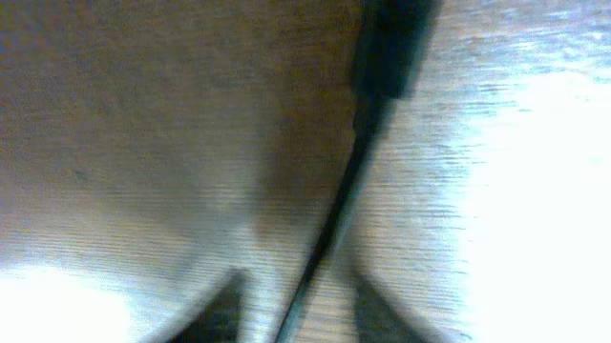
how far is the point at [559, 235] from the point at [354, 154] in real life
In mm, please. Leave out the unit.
50
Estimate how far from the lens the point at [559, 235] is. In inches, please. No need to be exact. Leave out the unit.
3
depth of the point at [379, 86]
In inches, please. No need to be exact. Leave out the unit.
2
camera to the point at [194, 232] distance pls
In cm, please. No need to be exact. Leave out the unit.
10
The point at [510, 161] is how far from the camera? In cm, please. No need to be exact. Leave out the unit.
6
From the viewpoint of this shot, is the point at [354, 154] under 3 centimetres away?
no
